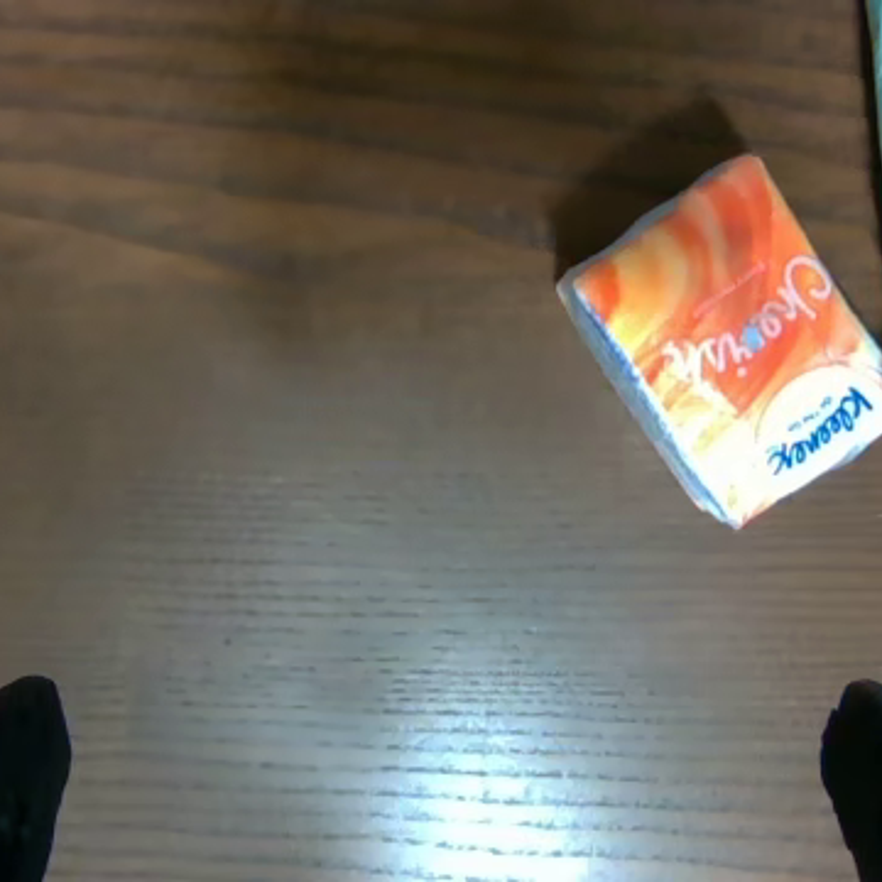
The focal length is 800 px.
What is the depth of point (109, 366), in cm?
20.8
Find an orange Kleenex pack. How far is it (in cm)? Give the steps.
Location: (763, 390)
Edge pixels: (649, 214), (817, 476)
Apparent size = sqrt((817 - 649)^2 + (476 - 214)^2) = 311 px
Real size: about 7.3 cm
Distance = focal length * real size / apparent size = 800 * 7.3 / 311 = 18.8 cm
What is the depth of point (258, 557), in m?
0.217
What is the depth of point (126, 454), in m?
0.212
